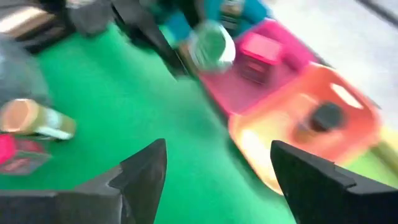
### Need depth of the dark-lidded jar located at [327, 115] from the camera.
0.278 metres.

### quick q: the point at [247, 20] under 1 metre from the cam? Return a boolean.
True

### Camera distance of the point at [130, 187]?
0.061 metres.

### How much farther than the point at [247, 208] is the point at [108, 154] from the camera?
0.056 metres.

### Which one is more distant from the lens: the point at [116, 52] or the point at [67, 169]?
The point at [116, 52].

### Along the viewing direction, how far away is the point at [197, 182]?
0.369 metres.

